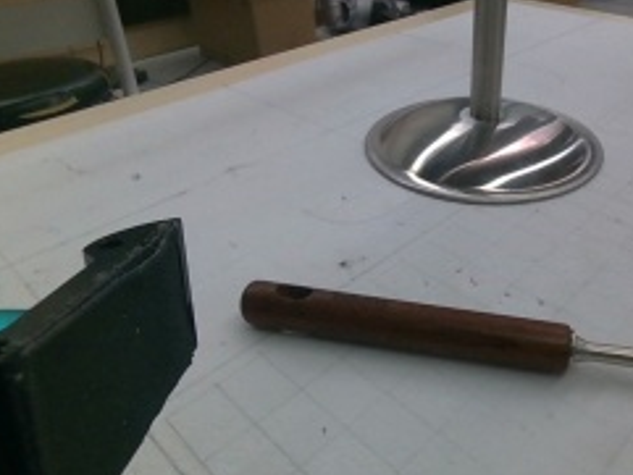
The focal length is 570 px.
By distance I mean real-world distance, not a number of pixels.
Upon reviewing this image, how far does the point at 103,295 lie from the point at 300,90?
1.332 feet

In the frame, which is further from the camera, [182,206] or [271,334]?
[182,206]

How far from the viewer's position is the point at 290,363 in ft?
0.717

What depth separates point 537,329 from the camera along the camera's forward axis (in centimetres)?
19.6

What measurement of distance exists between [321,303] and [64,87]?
3.497 feet

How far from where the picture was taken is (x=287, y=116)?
0.414 m

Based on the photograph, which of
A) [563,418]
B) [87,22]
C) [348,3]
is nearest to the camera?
[563,418]

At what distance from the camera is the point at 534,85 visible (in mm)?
429

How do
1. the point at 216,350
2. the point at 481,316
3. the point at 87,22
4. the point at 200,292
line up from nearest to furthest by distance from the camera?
1. the point at 481,316
2. the point at 216,350
3. the point at 200,292
4. the point at 87,22

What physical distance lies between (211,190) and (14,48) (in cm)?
190.1

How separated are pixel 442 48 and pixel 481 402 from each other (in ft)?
1.355

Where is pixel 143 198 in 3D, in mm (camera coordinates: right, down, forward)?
(-93, -22, 332)

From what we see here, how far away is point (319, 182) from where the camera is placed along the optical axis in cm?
33.0

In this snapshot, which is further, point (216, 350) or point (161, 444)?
point (216, 350)

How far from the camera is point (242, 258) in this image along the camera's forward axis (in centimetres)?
27.7

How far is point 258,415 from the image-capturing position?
0.201 meters

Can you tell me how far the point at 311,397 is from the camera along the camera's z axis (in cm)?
20.4

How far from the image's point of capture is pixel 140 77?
2.443m

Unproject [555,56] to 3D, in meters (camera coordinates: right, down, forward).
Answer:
(0.217, -0.165, 0.486)

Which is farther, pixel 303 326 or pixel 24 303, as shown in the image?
pixel 24 303

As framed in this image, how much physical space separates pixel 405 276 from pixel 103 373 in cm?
19.5

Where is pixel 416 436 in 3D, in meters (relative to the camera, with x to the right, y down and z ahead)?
(0.033, 0.065, 0.186)
